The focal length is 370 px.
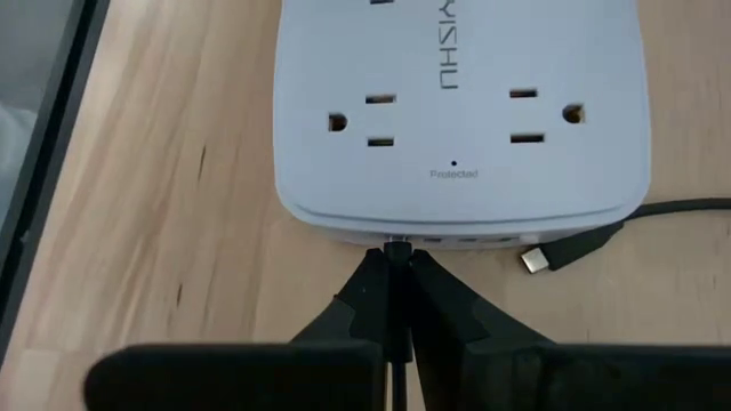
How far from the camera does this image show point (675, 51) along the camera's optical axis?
0.145 metres

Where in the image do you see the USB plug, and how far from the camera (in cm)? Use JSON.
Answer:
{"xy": [395, 246], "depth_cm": 9.9}

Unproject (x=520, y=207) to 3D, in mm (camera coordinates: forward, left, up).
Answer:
(84, -35, -1)

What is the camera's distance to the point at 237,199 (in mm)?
149

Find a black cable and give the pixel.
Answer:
[537,260]

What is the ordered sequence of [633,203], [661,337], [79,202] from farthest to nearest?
[79,202]
[661,337]
[633,203]

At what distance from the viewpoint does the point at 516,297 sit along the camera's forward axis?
13.0cm

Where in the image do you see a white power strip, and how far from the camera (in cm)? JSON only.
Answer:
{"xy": [457, 103], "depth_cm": 8.8}

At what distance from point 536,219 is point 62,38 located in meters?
0.221

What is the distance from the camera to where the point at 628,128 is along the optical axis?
8.5 cm

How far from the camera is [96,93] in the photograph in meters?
0.167

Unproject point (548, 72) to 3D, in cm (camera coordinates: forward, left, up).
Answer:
(8.7, -4.4, 3.1)

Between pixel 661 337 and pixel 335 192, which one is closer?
pixel 335 192

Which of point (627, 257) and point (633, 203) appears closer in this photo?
point (633, 203)

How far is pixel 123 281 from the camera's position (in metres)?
0.145

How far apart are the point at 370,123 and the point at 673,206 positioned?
0.117 m

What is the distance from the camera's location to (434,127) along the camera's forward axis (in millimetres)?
88

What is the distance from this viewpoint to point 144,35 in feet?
0.563

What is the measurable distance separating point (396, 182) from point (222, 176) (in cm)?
9.1

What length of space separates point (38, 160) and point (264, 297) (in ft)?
0.398
